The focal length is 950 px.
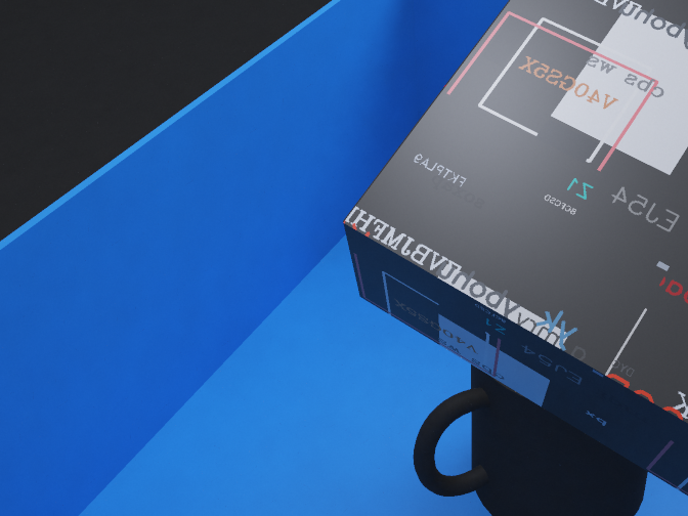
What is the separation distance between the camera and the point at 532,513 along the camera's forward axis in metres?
0.452

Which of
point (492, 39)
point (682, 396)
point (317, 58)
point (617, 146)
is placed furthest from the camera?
point (317, 58)

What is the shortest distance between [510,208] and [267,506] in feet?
0.794

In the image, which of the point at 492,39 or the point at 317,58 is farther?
the point at 317,58

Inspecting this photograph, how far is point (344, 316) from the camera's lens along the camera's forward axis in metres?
0.607

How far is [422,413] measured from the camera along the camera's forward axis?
536mm

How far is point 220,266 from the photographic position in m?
0.552

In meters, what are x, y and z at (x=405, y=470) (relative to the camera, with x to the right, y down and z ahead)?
(0.033, 0.113, 0.505)

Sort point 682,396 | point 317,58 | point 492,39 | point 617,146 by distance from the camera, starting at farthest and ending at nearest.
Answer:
point 317,58, point 492,39, point 617,146, point 682,396

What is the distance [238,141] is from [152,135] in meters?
0.071

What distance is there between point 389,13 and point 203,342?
26.1cm

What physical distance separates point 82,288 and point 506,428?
211mm

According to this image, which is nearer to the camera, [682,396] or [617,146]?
[682,396]

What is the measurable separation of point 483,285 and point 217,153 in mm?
245

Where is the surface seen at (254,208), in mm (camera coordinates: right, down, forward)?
(-54, -30, 567)

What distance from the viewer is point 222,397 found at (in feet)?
1.834

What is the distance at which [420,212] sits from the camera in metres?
0.330

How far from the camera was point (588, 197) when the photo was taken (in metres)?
0.326

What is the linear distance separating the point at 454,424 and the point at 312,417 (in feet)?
0.263

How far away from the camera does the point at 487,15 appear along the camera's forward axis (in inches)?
25.54

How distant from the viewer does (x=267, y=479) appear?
0.508 meters

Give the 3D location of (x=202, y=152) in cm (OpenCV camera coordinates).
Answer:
(-7.6, -5.7, 50.9)
